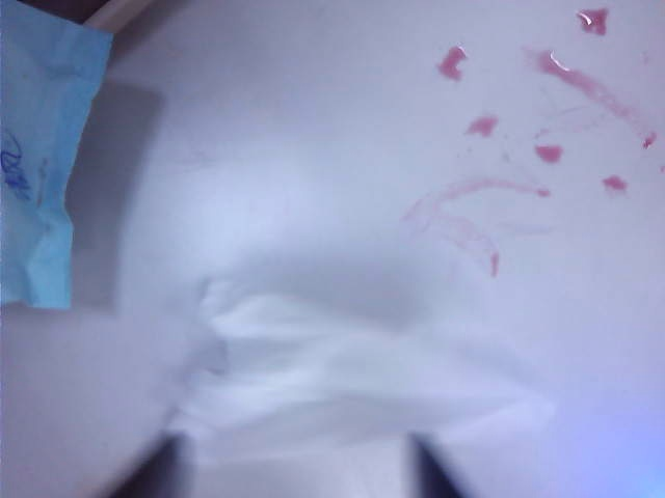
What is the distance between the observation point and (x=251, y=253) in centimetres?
24.3

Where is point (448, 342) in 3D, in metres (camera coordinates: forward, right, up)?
(0.253, 0.057, -0.050)

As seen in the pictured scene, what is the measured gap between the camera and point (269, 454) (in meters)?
0.243

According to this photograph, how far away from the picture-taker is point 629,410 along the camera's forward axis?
263mm

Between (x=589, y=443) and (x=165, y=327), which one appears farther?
(x=589, y=443)

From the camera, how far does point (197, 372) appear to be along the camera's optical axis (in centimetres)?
24.0

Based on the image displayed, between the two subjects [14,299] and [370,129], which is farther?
[370,129]

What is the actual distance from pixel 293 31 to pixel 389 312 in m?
0.155

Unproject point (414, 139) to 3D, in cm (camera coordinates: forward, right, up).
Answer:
(25.1, 3.9, 5.9)

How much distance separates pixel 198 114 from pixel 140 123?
1.13 inches

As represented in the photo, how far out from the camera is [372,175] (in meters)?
0.249

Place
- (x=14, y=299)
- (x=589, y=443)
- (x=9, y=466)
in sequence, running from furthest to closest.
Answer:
(x=589, y=443)
(x=9, y=466)
(x=14, y=299)

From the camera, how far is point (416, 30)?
9.91 inches

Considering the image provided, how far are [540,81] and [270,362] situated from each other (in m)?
0.210

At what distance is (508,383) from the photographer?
0.256 meters

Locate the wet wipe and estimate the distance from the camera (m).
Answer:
[343,389], 0.247 m

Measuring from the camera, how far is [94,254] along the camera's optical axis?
0.235m

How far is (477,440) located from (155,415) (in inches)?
6.63
